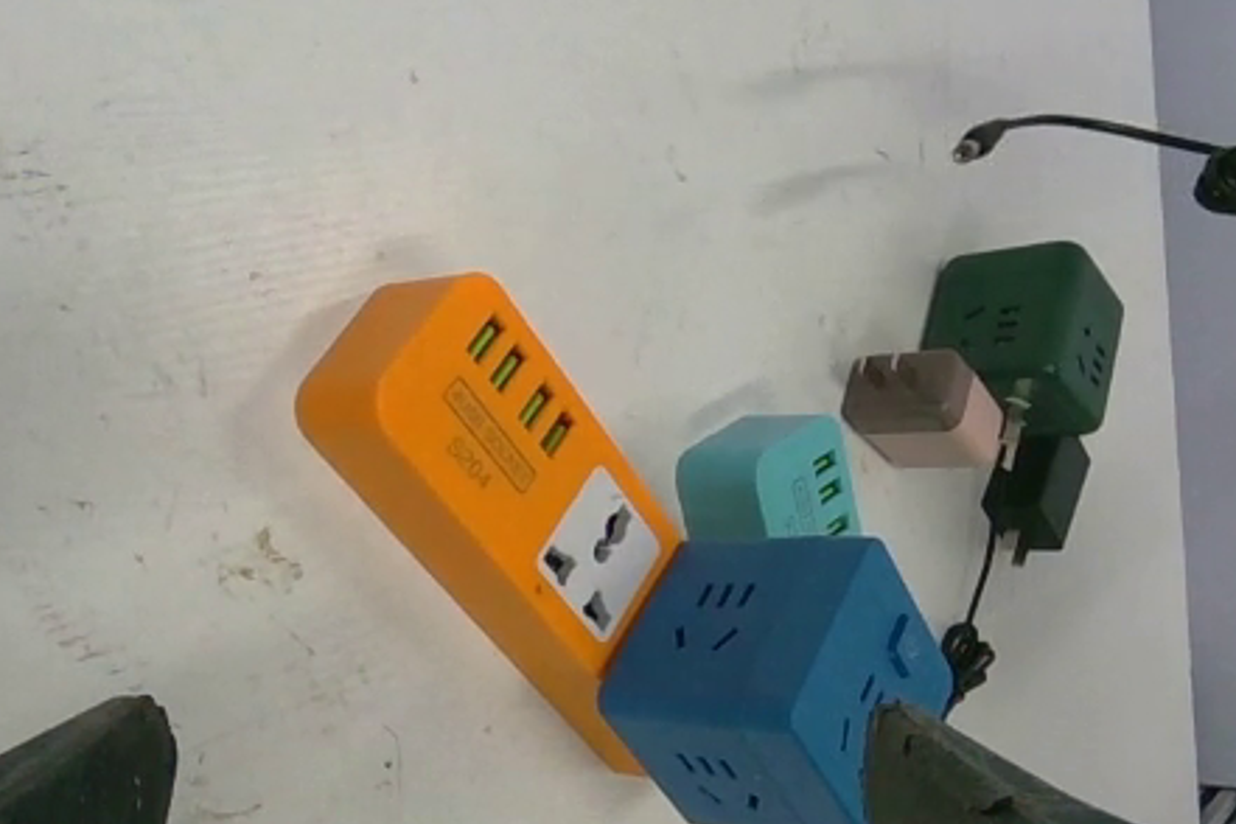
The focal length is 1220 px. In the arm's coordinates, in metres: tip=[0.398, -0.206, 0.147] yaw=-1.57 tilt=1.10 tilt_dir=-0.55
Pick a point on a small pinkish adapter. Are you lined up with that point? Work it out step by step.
Small pinkish adapter: pixel (920, 404)
Where the gripper would land if lowered straight down: (53, 654)
Error right in the picture ~ 0.289 m
Error up in the picture ~ 0.075 m
Picture right, in the arm's axes = (cos(yaw), sin(yaw)) = (cos(-1.57), sin(-1.57)) = (0.001, -1.000)
Picture up, in the arm's axes = (-sin(yaw), cos(yaw)) = (1.000, 0.001)
Move = error right * picture right + error up * picture up = 0.289 * (0.001, -1.000) + 0.075 * (1.000, 0.001) = (0.075, -0.289) m
New position = tip + move = (0.398, -0.206) + (0.075, -0.289) = (0.473, -0.495) m
Distance to move = sqrt(0.075**2 + (-0.289)**2) = 0.299 m
Lined up (within 0.02 m)? 0.299 >= 0.02, so no
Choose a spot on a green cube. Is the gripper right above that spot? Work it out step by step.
Green cube: pixel (1024, 337)
Where the gripper would land if lowered straight down: (53, 654)
Error right in the picture ~ 0.340 m
Error up in the picture ~ 0.104 m
Picture right, in the arm's axes = (cos(yaw), sin(yaw)) = (cos(-1.57), sin(-1.57)) = (0.001, -1.000)
Picture up, in the arm's axes = (-sin(yaw), cos(yaw)) = (1.000, 0.001)
Move = error right * picture right + error up * picture up = 0.340 * (0.001, -1.000) + 0.104 * (1.000, 0.001) = (0.104, -0.340) m
New position = tip + move = (0.398, -0.206) + (0.104, -0.340) = (0.502, -0.546) m
Distance to move = sqrt(0.104**2 + (-0.340)**2) = 0.356 m
Lined up (within 0.02 m)? 0.356 >= 0.02, so no
